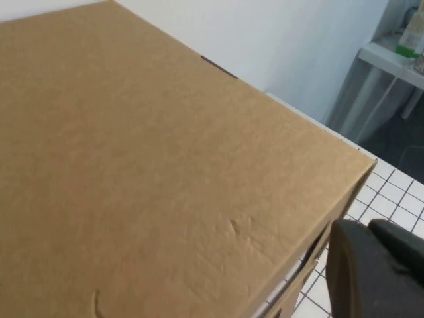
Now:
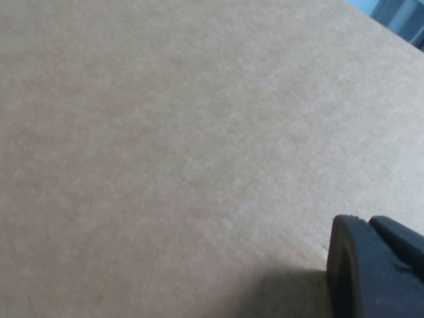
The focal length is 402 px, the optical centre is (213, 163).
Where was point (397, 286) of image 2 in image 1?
on the gripper
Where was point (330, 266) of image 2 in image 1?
on the gripper
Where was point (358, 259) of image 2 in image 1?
on the gripper
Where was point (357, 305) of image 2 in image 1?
on the gripper
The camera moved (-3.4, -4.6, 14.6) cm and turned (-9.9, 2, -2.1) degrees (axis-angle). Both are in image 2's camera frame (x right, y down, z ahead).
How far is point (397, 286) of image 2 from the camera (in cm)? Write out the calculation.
Same point in image 1: it moves with the camera, so can't triangulate
Depth by eye ~ 8.1 cm
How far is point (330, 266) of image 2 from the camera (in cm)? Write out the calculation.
Same point in image 1: it moves with the camera, so can't triangulate
Depth by eye ~ 11.6 cm
